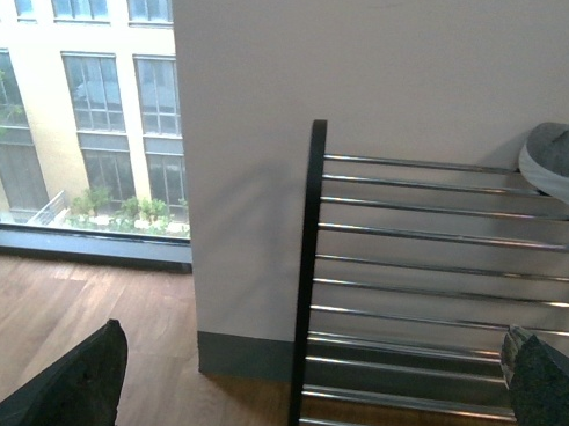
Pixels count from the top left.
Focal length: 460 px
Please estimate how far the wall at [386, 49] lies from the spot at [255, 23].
Estimated: 14.2 centimeters.
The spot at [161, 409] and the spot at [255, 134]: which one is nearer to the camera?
The nearer one is the spot at [255, 134].
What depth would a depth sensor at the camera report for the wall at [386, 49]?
Its depth is about 50.0 centimeters.
